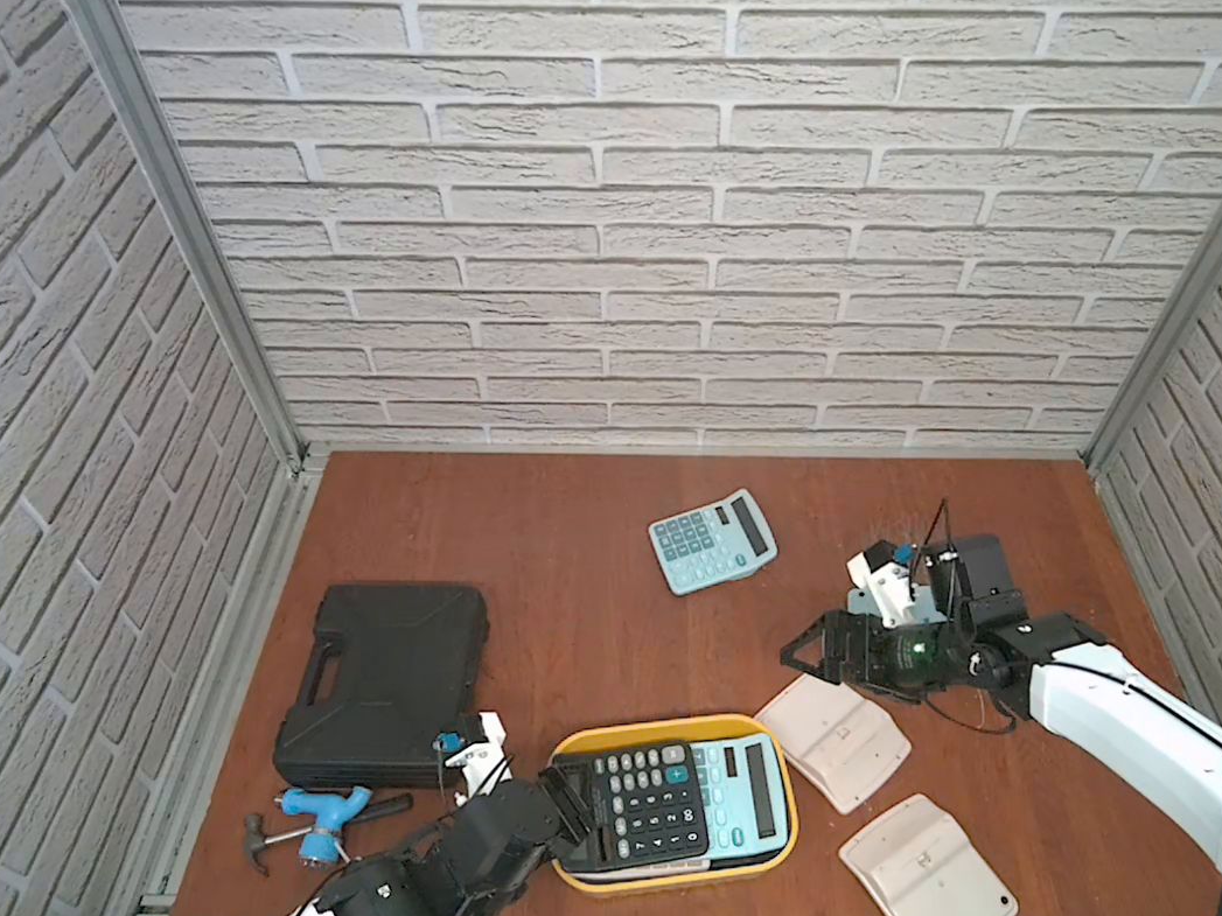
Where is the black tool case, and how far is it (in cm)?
(392, 666), 94.5 cm
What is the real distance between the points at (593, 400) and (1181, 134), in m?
0.758
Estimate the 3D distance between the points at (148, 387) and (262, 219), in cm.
24.1
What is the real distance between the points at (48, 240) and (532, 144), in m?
0.471
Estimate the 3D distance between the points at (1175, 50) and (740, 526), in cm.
67.9
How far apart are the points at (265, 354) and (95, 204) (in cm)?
31.3
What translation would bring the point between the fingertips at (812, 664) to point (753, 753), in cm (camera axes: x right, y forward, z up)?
-5.9, 1.1, -9.3
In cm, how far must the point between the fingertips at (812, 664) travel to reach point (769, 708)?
12.8
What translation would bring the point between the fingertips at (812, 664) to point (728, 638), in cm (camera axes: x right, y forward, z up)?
-7.0, 17.7, 0.4
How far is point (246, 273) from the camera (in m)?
1.042
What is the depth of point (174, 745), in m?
0.983
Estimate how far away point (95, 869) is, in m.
0.844
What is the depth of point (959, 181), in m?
0.955
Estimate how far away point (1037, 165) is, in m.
0.941
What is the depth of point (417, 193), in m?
0.964
